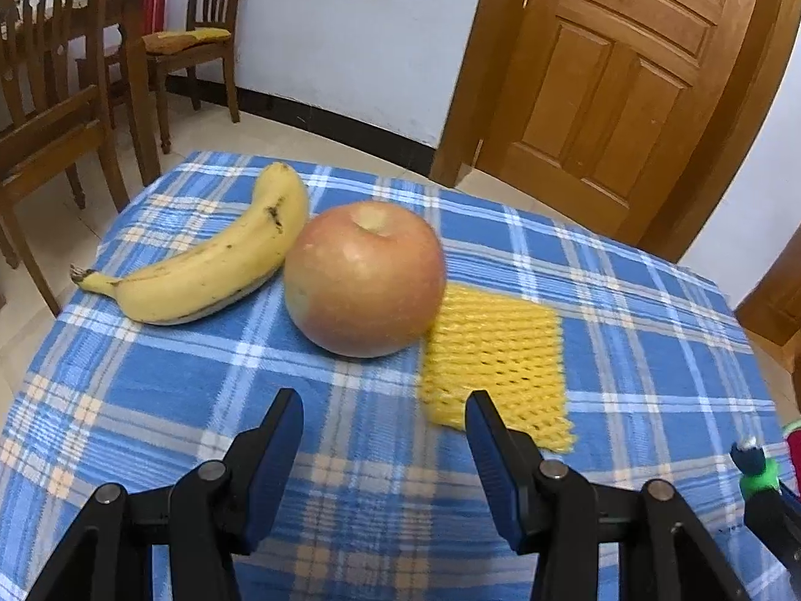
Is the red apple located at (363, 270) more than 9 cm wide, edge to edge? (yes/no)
No.
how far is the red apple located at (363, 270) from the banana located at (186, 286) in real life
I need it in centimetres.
8.2 cm.
